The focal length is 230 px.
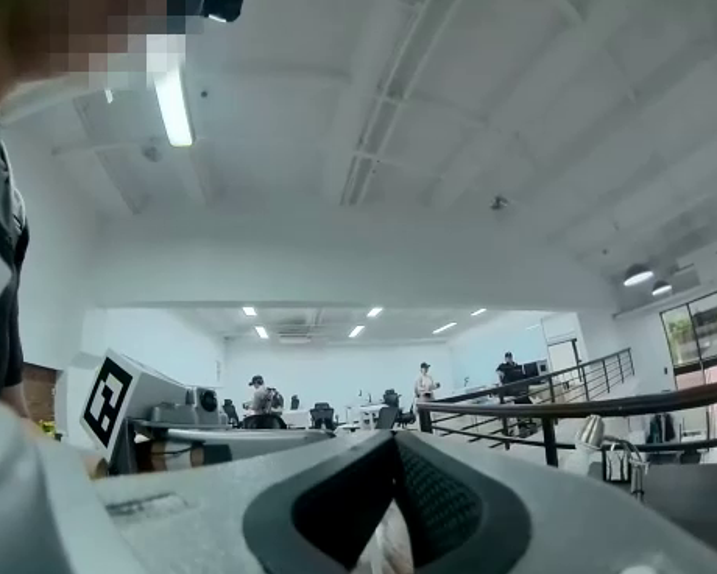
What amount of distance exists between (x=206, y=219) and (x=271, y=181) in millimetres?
820

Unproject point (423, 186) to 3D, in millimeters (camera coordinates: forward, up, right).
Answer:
(2754, 1265, 770)

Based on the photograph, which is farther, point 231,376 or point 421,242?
point 231,376

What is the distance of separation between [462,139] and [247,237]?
2.496 m

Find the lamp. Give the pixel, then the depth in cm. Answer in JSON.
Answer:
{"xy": [593, 435], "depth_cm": 23.3}

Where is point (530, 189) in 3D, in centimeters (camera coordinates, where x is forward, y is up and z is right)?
(264.9, 143.4, 233.0)

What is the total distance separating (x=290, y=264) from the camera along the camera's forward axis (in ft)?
8.051

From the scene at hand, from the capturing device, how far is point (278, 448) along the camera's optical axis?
11.0 cm

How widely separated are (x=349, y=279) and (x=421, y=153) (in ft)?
5.268

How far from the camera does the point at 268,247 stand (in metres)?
2.459

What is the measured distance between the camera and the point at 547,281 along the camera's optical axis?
3.259m

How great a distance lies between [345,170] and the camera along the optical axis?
2321 millimetres

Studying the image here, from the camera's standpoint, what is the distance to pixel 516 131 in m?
1.973

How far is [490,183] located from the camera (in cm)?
266.8

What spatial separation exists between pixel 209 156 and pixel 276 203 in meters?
0.860

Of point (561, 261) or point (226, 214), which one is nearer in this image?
point (226, 214)

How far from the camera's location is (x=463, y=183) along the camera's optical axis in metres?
2.695
